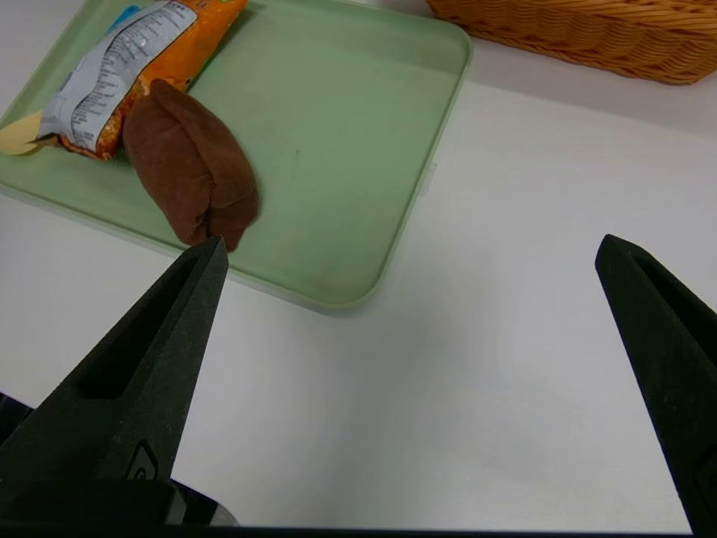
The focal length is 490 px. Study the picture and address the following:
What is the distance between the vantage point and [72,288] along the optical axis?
384 millimetres

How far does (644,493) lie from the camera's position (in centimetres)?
28.4

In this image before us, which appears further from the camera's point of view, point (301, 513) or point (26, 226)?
point (26, 226)

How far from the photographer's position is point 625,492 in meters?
0.29

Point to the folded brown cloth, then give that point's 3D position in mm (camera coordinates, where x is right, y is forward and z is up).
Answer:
[192,167], at (-110, 323, 67)

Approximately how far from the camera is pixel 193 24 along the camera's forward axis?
1.306 ft

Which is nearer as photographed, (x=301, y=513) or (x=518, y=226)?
(x=301, y=513)

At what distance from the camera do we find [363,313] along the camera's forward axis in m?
0.35

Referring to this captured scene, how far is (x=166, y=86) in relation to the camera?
36.0cm

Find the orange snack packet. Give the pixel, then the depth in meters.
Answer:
(134, 63), 0.384 meters

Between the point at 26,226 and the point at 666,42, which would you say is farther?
the point at 26,226

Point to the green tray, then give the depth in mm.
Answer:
(349,149), 390 mm

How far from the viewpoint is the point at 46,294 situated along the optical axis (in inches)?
15.14

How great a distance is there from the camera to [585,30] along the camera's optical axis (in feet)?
1.15

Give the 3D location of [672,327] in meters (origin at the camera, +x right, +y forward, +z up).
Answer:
(0.055, 0.083, -0.010)

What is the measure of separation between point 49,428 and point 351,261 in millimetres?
294

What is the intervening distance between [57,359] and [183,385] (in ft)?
1.10

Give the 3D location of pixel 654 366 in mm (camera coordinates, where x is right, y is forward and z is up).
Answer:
(55, 88, -18)

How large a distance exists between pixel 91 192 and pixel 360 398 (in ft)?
0.93

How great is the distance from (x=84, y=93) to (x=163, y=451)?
0.38 meters
